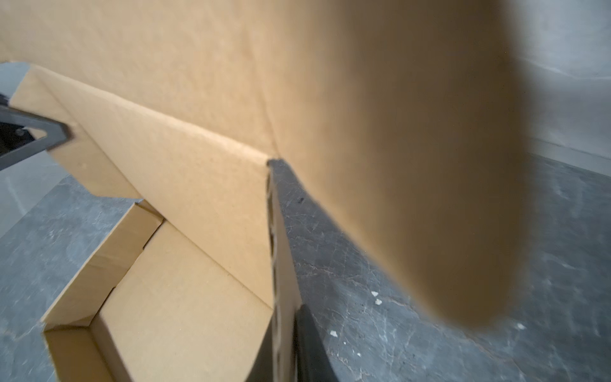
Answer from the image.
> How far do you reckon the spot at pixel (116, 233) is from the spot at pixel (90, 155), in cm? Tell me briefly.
9.8 centimetres or so.
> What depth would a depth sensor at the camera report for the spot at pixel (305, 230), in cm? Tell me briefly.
Close to 26.2 centimetres.
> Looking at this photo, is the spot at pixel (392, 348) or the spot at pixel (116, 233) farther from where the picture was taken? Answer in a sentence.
The spot at pixel (116, 233) is further away.
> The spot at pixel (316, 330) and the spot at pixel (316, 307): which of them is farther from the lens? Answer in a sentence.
The spot at pixel (316, 307) is the more distant one.
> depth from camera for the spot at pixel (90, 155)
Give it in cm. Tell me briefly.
Roughly 23.0 centimetres from the viewpoint.
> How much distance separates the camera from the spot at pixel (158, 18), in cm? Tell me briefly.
About 4.6 centimetres from the camera.
